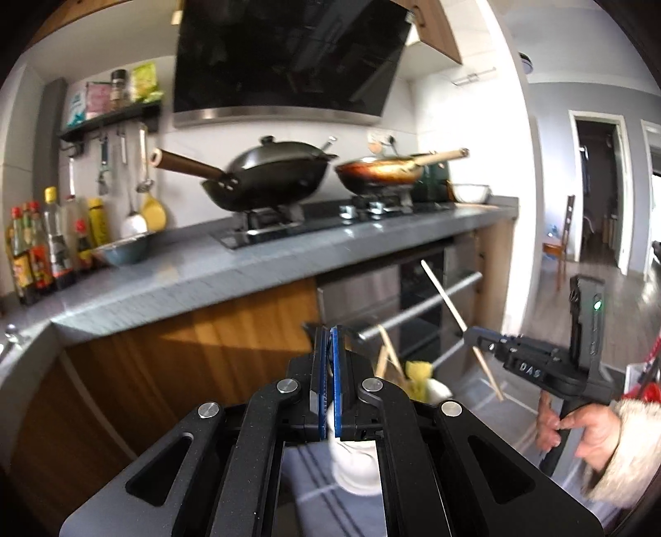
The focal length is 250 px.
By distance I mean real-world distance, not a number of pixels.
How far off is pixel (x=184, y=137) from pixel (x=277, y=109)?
Roughly 0.353 metres
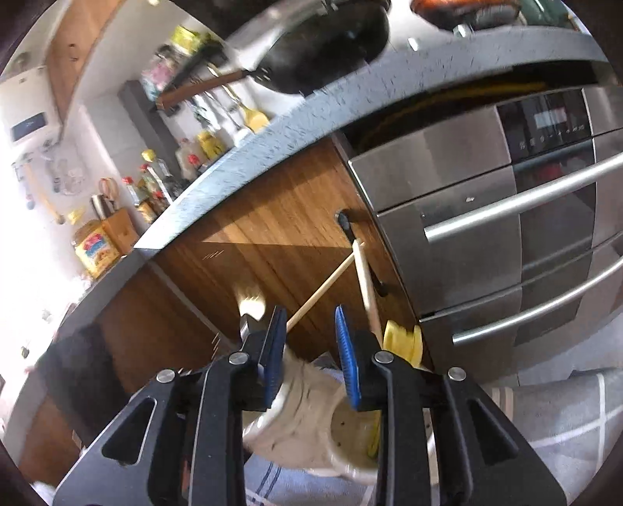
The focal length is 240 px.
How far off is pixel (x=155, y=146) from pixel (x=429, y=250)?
Roughly 1.085 metres
